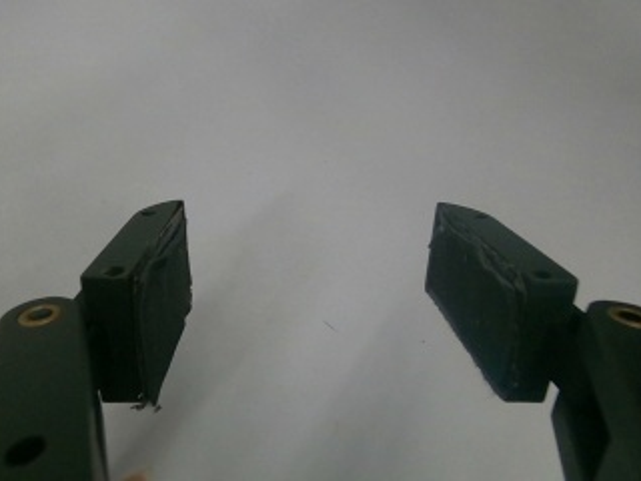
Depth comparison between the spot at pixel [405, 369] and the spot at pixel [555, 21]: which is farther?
The spot at pixel [555, 21].
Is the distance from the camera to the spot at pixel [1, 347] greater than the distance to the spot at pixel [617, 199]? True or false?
False.
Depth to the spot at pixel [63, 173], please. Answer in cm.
~14.0 cm.
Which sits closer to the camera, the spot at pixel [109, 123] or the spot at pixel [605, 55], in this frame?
The spot at pixel [109, 123].
